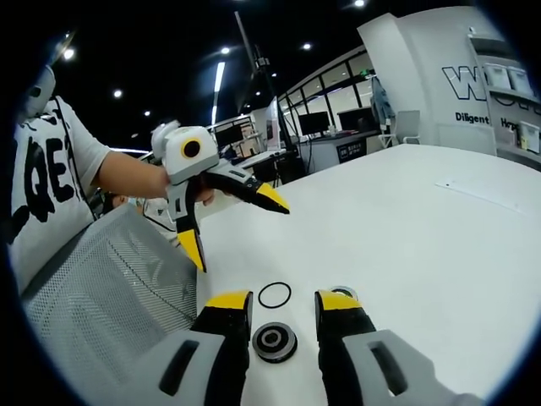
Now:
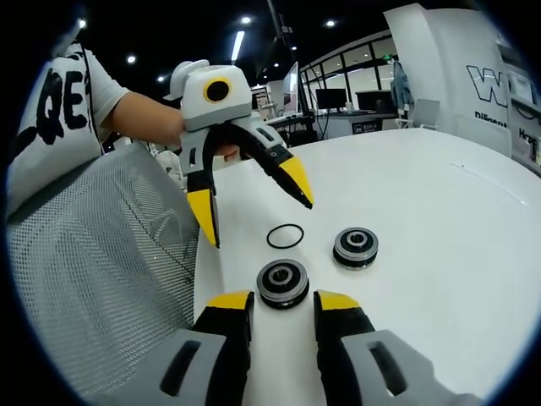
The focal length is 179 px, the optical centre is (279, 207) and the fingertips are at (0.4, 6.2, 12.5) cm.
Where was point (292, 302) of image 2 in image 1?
[284, 357]
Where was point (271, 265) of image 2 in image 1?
[263, 327]
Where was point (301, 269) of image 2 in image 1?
[289, 331]
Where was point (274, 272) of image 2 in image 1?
[266, 335]
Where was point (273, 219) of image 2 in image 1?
[260, 266]
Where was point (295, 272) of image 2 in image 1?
[284, 335]
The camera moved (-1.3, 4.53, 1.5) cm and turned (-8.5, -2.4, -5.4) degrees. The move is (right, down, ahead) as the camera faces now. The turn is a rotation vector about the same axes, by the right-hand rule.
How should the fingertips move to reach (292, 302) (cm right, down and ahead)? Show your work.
Match in image 1: (284, 357)
Lens distortion: too large to triangulate
Depth by eye ~ 12.3 cm
Right of the camera ~ 1.0 cm
Down from the camera ~ 7.2 cm
Offset = (right, down, depth) - fingertips = (1.0, 7.2, 12.3) - (0.4, 6.2, 12.5) = (0.6, 1.0, -0.2) cm
Would closing now pinch that exact spot? maybe
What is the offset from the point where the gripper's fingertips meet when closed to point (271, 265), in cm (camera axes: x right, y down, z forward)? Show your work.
Match in image 1: (263, 327)
Lens distortion: too large to triangulate
Depth by eye ~ 15.2 cm
Right of the camera ~ -0.7 cm
Down from the camera ~ 5.1 cm
Offset = (right, down, depth) - fingertips = (-0.7, 5.1, 15.2) - (0.4, 6.2, 12.5) = (-1.1, -1.1, 2.7) cm
Would closing now pinch that exact spot? no
